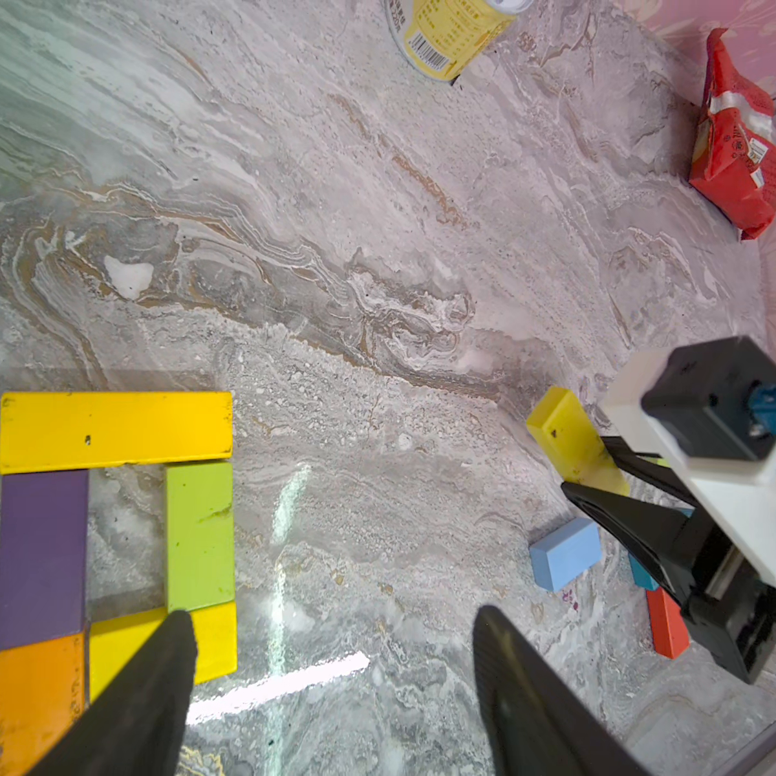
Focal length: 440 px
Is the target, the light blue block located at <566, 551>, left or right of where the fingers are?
right
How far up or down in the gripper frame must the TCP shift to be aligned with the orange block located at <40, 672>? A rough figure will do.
81 mm down
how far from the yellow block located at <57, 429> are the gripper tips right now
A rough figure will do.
141 mm
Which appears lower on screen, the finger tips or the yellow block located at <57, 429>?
the finger tips
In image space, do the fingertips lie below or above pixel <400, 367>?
below
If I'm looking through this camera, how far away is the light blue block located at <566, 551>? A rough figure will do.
316 mm
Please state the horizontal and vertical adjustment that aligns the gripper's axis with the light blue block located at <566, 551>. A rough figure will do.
168 mm right, then 157 mm down
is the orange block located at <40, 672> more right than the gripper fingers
no
